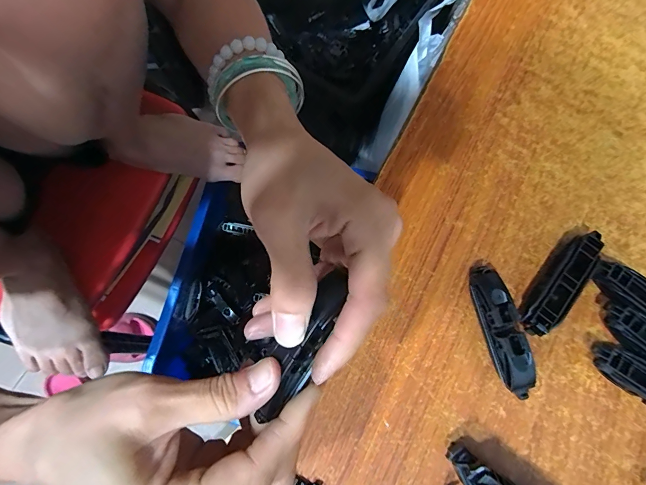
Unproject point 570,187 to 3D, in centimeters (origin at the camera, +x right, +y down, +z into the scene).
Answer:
(18.1, -4.0, 25.5)

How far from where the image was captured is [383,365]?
22.2cm

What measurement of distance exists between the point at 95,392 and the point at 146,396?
2.4cm

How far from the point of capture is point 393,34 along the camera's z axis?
709 mm

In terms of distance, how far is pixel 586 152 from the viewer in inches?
10.30

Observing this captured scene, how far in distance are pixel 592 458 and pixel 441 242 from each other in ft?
0.52

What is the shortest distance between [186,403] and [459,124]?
25.4cm

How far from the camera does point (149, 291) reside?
31.47 inches

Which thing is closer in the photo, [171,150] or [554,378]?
[554,378]

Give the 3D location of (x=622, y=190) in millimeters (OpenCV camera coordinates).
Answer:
(220, -38, 256)

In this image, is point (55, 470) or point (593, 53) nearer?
point (55, 470)

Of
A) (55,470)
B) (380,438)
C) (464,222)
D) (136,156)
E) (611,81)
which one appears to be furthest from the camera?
(136,156)

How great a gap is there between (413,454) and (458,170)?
0.19 meters

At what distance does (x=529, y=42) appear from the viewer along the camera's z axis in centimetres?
28.3

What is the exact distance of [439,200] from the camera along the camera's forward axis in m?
0.25

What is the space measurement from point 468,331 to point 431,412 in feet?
0.18

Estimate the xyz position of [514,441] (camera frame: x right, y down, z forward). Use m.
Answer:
(0.117, 0.121, 0.214)

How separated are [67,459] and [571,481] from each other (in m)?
0.26

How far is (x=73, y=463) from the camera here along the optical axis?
128 millimetres

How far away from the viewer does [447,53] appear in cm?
28.0

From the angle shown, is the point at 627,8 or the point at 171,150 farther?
the point at 171,150

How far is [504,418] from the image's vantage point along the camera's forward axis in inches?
8.54

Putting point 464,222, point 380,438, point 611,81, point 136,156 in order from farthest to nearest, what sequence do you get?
point 136,156
point 611,81
point 464,222
point 380,438
